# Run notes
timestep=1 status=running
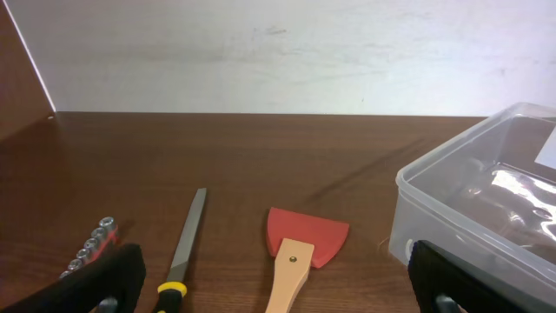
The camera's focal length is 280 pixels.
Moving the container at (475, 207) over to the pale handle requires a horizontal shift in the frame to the left.
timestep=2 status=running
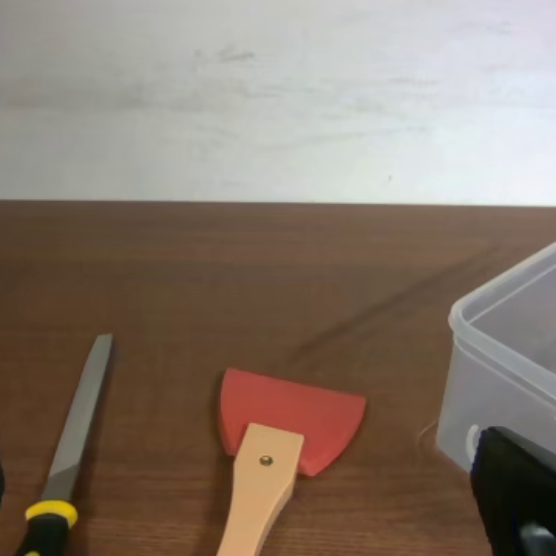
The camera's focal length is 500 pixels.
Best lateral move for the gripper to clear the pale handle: left.
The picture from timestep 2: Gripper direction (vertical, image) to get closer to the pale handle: down.
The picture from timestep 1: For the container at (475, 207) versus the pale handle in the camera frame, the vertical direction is up.
